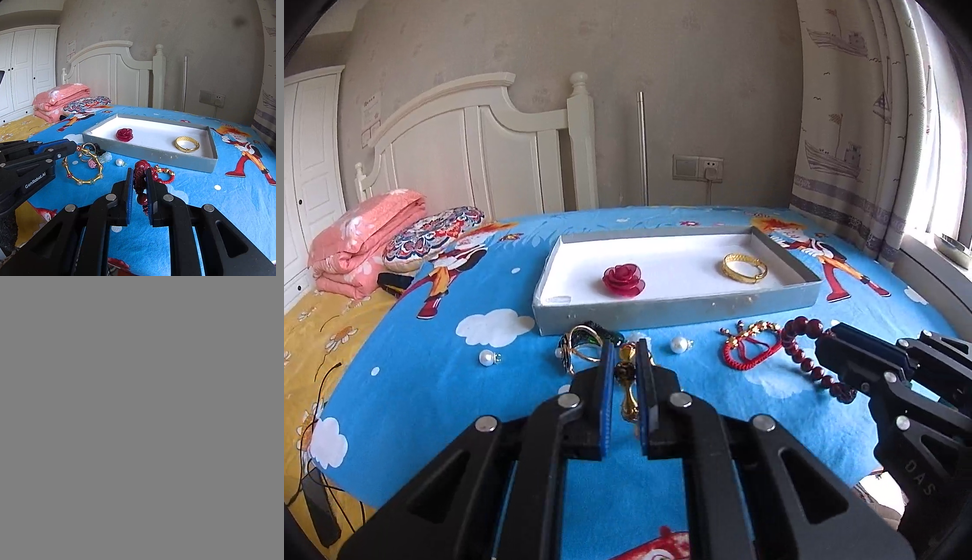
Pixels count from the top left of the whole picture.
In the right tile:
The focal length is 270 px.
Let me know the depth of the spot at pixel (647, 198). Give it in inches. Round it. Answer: Roughly 34in.
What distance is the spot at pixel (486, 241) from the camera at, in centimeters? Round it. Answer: It's roughly 45cm from the lens.
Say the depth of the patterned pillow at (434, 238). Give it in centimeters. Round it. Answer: The depth is 59cm.
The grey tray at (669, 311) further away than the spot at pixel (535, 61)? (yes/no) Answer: no
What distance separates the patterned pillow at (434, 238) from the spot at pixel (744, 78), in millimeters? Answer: ~1101mm
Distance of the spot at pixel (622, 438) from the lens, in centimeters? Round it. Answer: Looks like 15cm.
